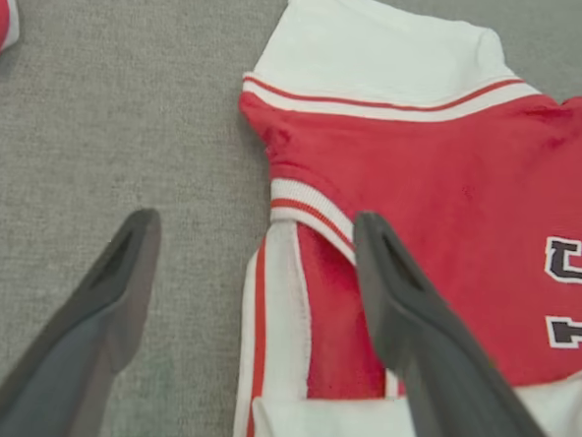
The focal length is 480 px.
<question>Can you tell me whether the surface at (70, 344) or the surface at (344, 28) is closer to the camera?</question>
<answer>The surface at (70, 344)</answer>
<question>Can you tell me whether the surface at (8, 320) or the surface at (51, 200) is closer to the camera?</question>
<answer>The surface at (8, 320)</answer>
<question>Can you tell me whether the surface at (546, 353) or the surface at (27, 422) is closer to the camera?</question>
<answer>The surface at (27, 422)</answer>
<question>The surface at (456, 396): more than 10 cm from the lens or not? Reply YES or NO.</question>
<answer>NO</answer>
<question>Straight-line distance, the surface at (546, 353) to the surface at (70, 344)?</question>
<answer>18.6 cm</answer>
